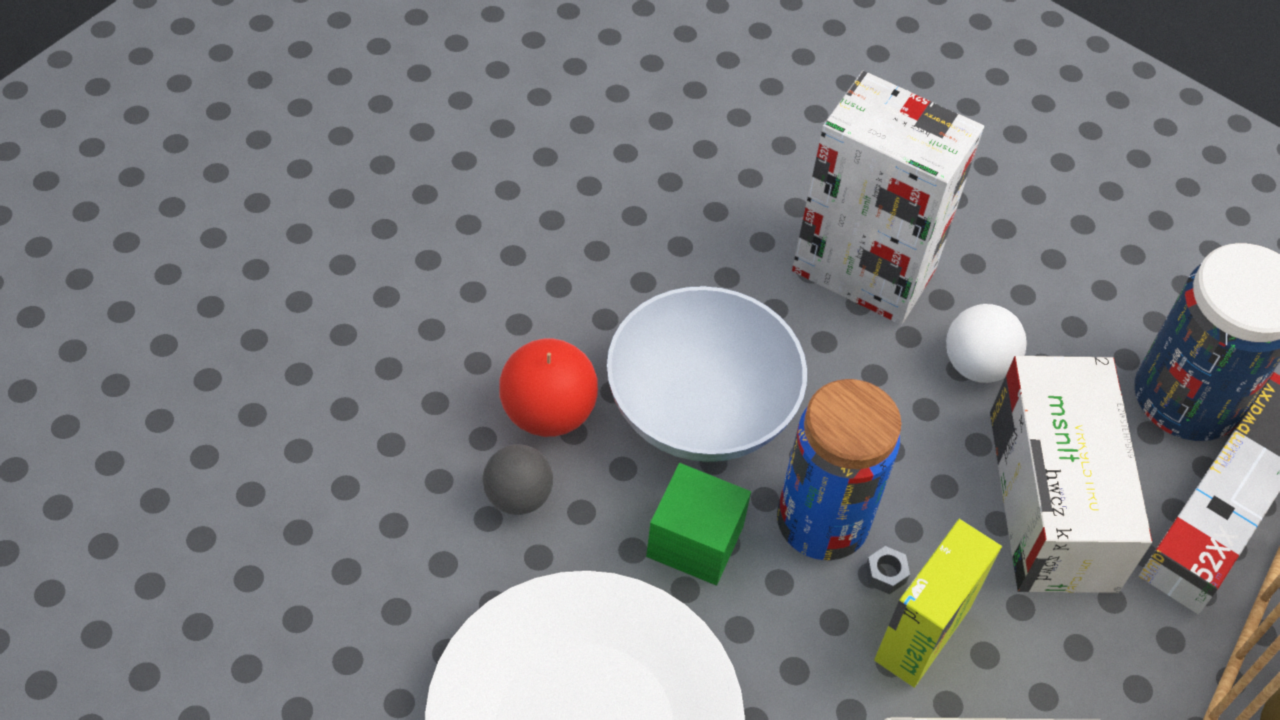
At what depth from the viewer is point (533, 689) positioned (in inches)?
41.79

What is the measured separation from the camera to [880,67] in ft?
4.554

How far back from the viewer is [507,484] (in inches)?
43.31

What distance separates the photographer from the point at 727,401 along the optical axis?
3.907 ft

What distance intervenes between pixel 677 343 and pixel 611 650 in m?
0.241

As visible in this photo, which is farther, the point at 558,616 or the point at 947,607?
the point at 558,616

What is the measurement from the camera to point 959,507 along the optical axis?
3.797 feet

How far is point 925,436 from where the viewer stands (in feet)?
3.898

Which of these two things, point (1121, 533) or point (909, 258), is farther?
point (909, 258)

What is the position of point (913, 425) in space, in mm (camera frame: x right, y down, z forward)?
(196, 47, 1193)

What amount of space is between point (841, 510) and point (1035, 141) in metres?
0.441

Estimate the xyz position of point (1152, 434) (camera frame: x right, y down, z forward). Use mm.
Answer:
(370, 54, 1200)

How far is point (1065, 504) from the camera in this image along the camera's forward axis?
107.6 cm

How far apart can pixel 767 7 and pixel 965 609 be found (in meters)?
0.586

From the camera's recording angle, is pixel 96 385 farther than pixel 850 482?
Yes

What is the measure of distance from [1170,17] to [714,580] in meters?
1.936

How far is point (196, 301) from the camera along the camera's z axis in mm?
1219
